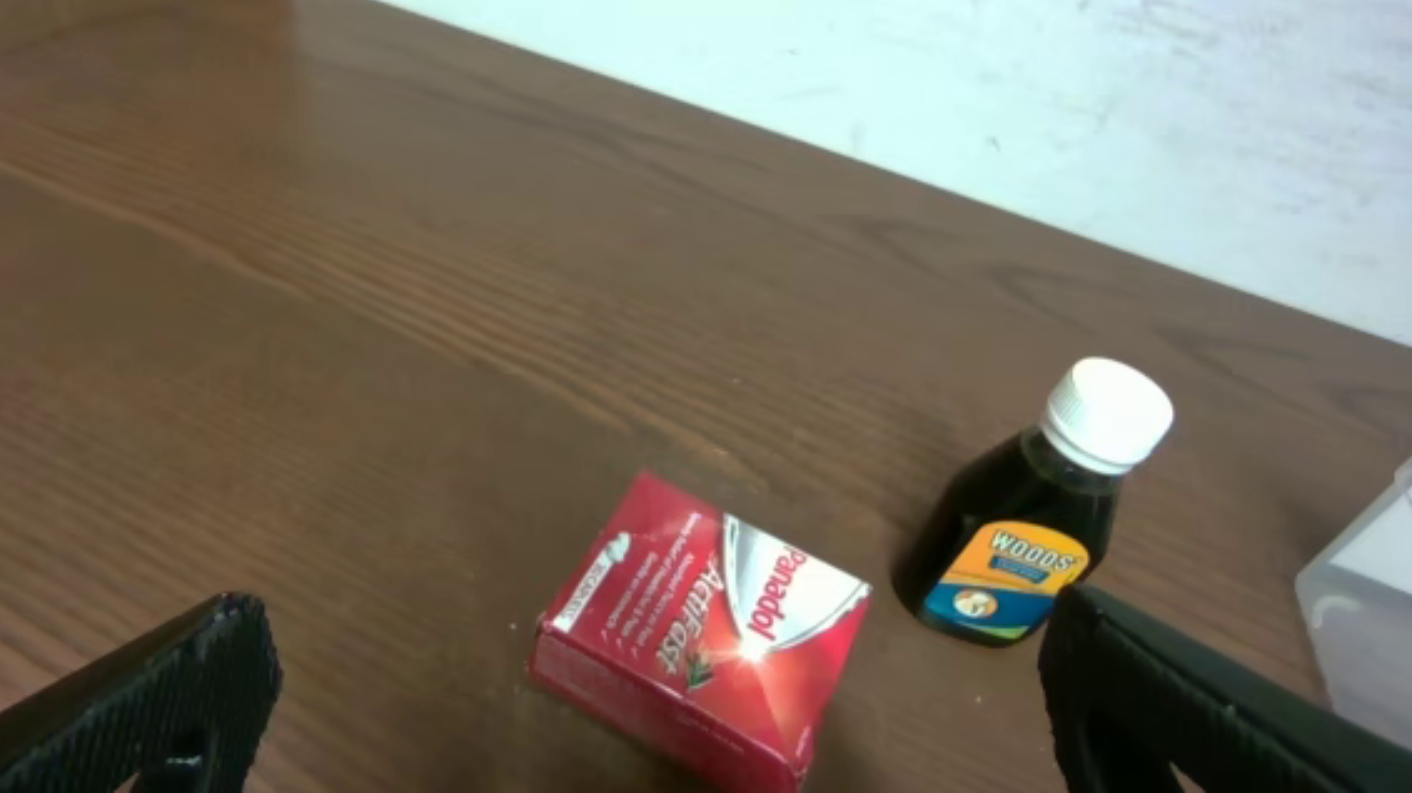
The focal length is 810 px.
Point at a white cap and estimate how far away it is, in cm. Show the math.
Pixel: (1108, 415)
Opposite edges: (1058, 384), (1153, 448)
Size in the image = √((1153 − 1058)² + (448 − 384)²) = 115 px
Actual size ≈ 3.1 cm
Distance from the camera = focal length × actual size / size in the image = 810 × 3.1 / 115 = 21.8 cm
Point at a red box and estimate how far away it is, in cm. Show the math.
Pixel: (697, 627)
Opposite edges: (578, 574), (827, 701)
Size in the image = √((827 − 578)² + (701 − 574)²) = 280 px
Actual size ≈ 8.1 cm
Distance from the camera = focal length × actual size / size in the image = 810 × 8.1 / 280 = 23.4 cm
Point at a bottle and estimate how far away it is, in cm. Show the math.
Pixel: (1014, 542)
Opposite edges: (987, 455), (1100, 560)
Size in the image = √((1100 − 987)² + (560 − 455)²) = 154 px
Actual size ≈ 4.8 cm
Distance from the camera = focal length × actual size / size in the image = 810 × 4.8 / 154 = 25.2 cm
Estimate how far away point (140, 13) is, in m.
0.57
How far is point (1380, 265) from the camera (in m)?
0.52
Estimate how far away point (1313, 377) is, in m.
0.48
